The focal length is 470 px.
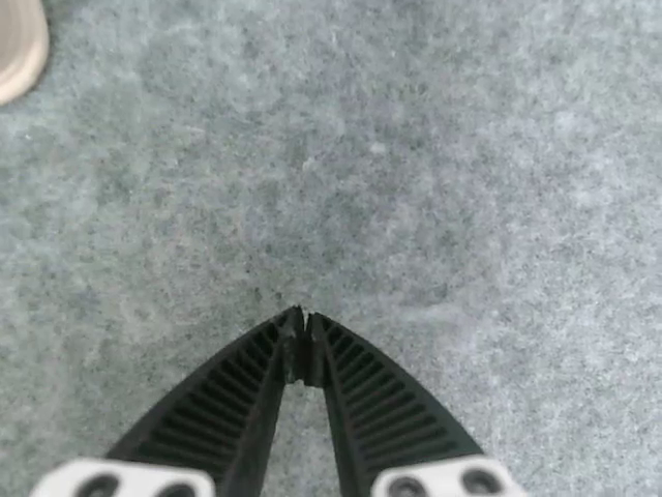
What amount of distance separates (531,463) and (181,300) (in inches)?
4.70

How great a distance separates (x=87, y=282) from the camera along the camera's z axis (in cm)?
12.2

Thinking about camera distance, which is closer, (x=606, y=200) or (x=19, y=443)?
(x=19, y=443)

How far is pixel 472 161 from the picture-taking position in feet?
0.47

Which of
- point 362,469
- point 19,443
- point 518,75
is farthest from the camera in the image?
point 518,75

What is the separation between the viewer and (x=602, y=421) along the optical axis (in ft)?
0.51

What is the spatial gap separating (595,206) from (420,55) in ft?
0.24

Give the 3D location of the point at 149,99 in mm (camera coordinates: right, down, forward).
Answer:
(-46, -38, 123)

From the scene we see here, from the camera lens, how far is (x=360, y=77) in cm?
13.4

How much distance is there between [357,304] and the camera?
0.14m

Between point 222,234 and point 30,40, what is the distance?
0.219 feet

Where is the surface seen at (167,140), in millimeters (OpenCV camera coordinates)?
(-42, -27, 124)

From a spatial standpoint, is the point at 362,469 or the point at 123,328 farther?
the point at 123,328

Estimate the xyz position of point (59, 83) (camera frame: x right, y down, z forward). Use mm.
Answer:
(-67, -40, 119)

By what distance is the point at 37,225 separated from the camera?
119 mm

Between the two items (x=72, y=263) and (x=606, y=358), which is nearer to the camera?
(x=72, y=263)

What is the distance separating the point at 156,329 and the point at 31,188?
0.05 meters

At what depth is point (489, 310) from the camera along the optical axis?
14.5cm

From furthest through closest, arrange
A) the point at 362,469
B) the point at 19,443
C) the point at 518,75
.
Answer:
the point at 518,75
the point at 19,443
the point at 362,469

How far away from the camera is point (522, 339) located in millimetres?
148

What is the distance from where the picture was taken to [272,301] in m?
0.13

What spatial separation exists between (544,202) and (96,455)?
148mm

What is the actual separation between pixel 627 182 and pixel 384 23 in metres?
0.09
